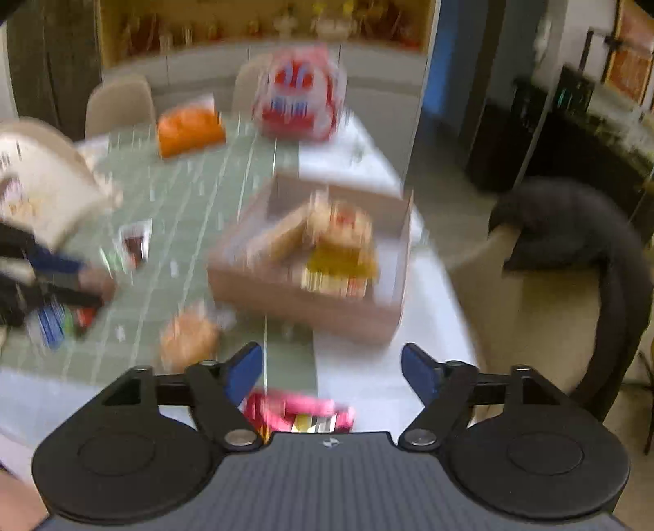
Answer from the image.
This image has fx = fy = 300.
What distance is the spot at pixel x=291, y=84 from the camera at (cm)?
54.5 centimeters
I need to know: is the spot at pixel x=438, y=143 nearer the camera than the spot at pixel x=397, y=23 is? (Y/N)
N
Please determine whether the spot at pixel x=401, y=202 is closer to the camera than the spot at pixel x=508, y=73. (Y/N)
Y
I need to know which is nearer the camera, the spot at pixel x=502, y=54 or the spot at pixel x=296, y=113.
the spot at pixel x=296, y=113
